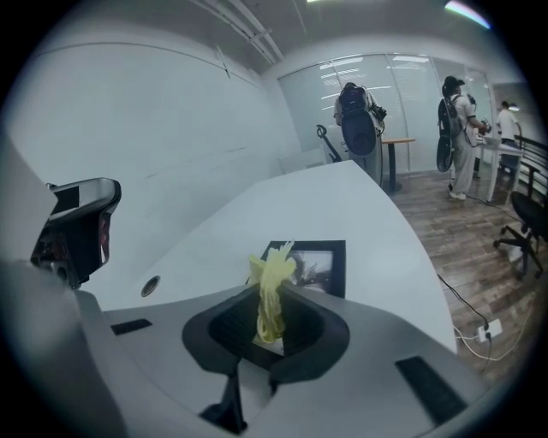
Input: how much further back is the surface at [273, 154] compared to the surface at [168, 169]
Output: 44.4 in
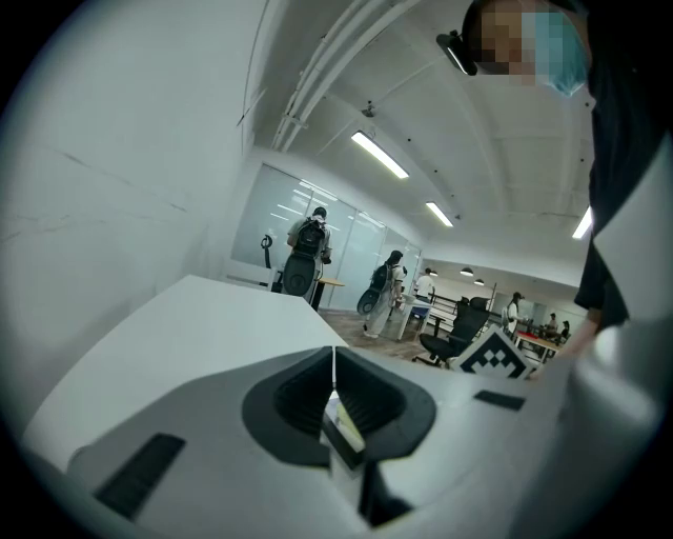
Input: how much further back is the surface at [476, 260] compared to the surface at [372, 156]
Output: 31.0 in
